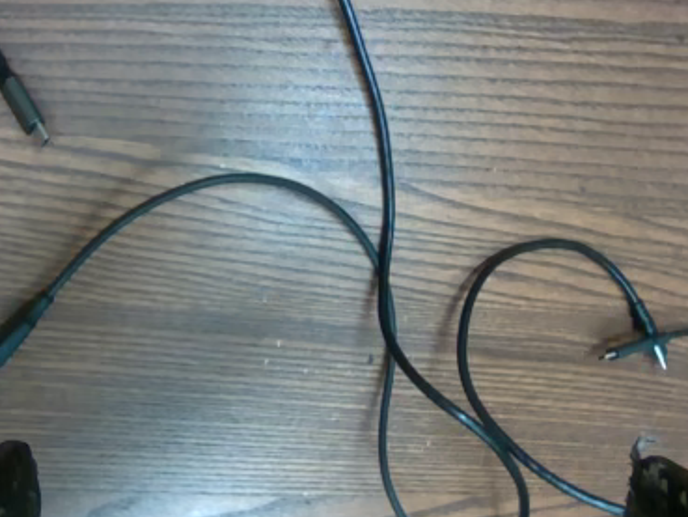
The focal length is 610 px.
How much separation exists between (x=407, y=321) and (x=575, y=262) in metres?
0.10

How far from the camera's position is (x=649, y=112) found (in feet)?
1.07

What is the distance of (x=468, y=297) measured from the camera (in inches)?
12.26

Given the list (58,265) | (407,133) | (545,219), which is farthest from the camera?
(545,219)

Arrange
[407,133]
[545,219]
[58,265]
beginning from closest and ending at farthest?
[58,265] < [407,133] < [545,219]

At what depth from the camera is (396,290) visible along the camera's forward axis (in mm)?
304

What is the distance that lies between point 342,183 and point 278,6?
8.5 centimetres

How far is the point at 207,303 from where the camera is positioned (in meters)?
0.28

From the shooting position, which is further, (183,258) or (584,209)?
(584,209)

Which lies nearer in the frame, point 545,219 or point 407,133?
point 407,133

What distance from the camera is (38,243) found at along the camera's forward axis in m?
0.26

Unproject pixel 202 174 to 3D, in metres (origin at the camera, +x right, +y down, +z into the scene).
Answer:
(-0.064, -0.038, 0.275)

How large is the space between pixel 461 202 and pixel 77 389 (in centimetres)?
20.3

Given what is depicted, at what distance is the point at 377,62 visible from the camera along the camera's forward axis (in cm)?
28.7

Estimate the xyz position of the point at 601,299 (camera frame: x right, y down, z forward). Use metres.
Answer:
(0.141, 0.023, 0.332)

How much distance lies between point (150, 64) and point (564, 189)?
0.698 feet

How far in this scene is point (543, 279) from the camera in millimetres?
322

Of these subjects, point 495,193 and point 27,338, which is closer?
point 27,338

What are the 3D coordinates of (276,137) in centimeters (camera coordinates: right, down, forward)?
(-3.1, -5.6, 28.0)

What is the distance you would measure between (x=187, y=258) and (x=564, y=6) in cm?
22.4

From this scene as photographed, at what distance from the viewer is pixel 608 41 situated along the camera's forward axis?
1.030ft

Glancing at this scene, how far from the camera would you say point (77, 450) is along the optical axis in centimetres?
27.6

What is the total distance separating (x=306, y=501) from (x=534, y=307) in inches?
6.13
